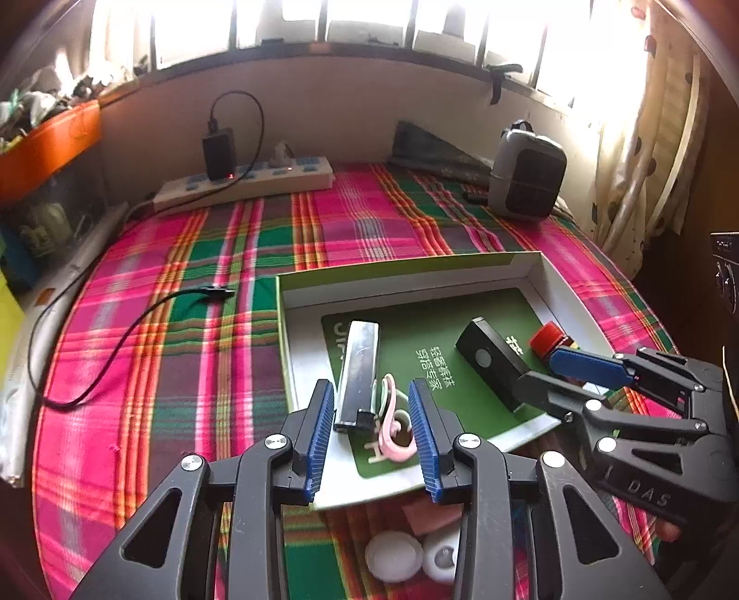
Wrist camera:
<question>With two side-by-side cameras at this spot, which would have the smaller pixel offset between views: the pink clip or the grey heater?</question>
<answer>the grey heater</answer>
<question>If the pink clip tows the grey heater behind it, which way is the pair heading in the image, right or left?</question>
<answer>left</answer>
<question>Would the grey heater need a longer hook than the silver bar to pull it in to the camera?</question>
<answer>yes</answer>
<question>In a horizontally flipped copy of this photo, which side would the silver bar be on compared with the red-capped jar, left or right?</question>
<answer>right</answer>
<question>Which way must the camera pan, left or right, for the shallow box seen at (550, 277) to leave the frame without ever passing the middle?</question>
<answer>left</answer>
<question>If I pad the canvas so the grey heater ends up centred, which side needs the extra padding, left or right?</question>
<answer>right</answer>
